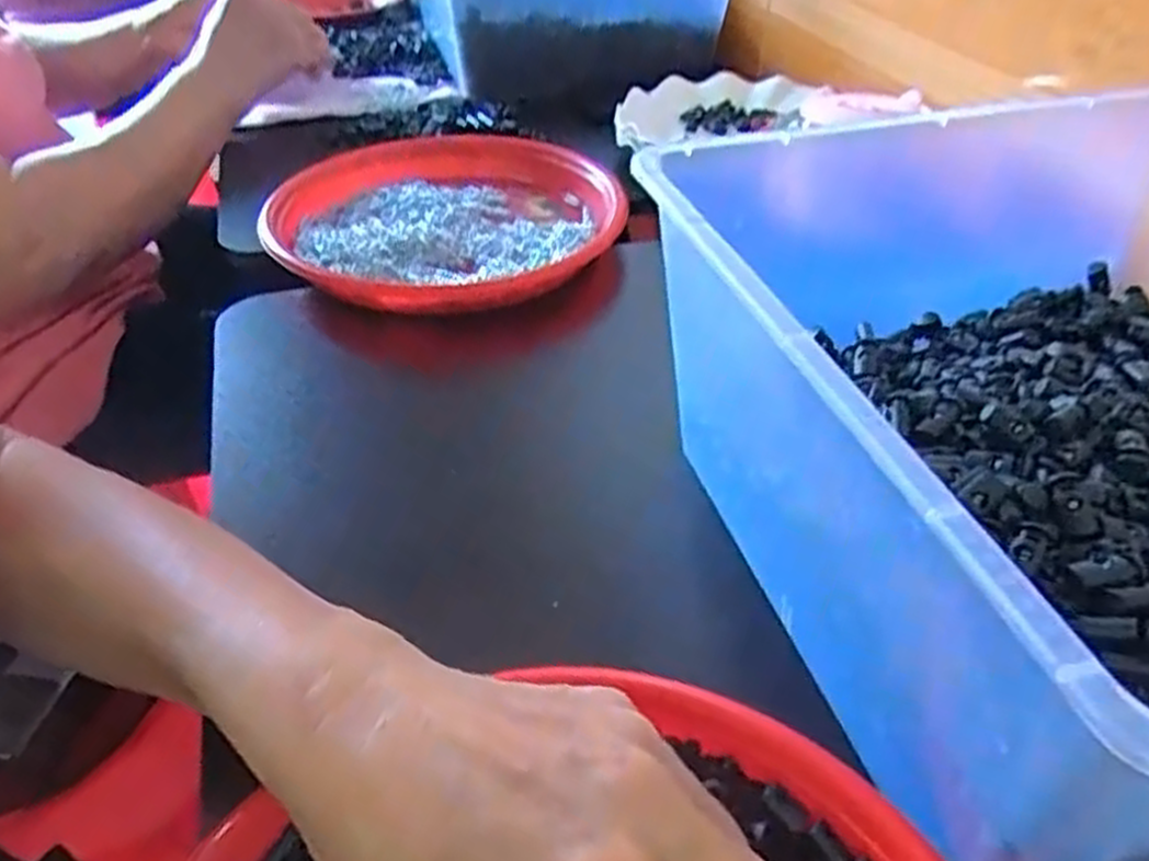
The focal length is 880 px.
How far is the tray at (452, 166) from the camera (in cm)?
61.5
